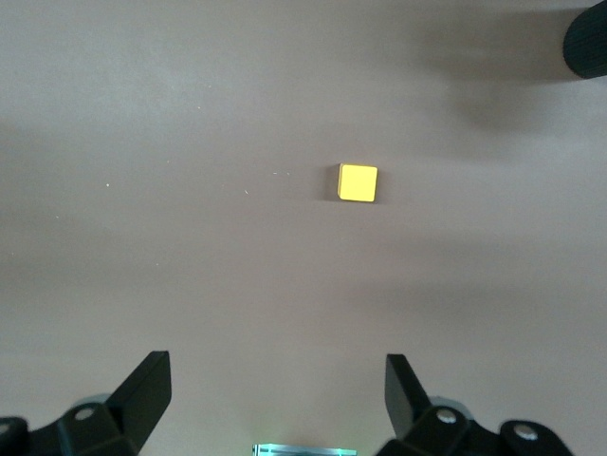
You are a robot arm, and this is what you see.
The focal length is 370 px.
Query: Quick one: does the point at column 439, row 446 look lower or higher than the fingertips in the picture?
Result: In the picture, the point at column 439, row 446 appears lower than the fingertips.
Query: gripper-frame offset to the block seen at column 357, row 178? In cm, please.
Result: It's 8.8 centimeters right, 9.0 centimeters up and 37.7 centimeters forward.
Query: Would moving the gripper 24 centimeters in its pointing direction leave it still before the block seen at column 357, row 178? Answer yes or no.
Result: yes
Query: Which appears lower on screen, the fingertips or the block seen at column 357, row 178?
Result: In the picture, the fingertips appear lower than the block seen at column 357, row 178.
